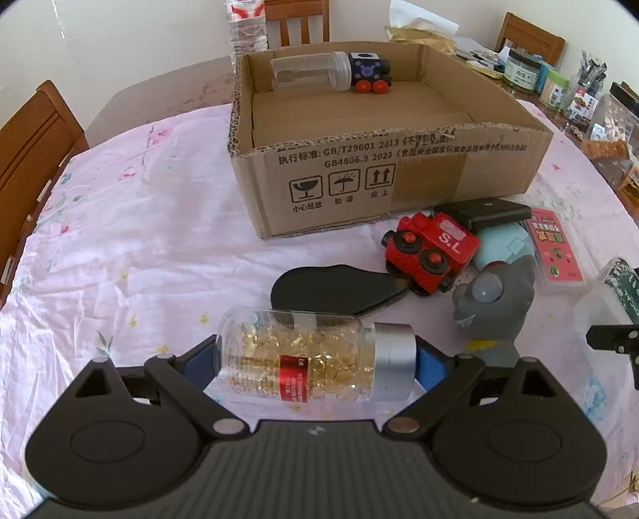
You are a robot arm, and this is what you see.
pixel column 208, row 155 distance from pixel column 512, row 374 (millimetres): 302
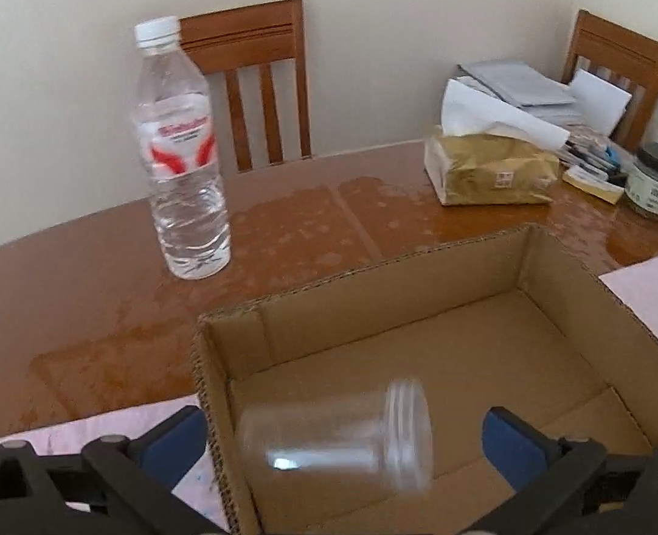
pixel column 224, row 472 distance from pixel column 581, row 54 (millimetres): 1521
